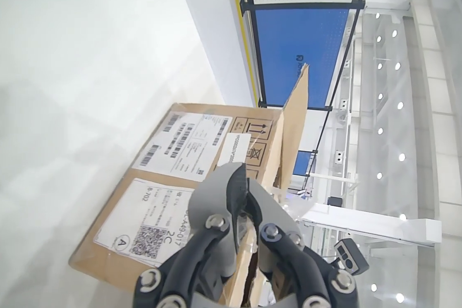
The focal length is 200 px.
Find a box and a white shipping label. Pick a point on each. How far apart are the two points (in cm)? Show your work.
Box: pixel (141, 225), depth ≈ 19.1 cm
White shipping label: pixel (183, 148), depth ≈ 23.5 cm
Gap in the image plane ≈ 8.8 cm
Depth gap = 23.5 - 19.1 = 4.4 cm
Distance = sqrt(gap in the image plane^2 + depth gap^2) = sqrt(8.8^2 + 4.4^2) = 9.8 cm
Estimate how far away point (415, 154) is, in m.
4.932
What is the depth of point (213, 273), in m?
0.084
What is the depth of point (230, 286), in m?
0.152
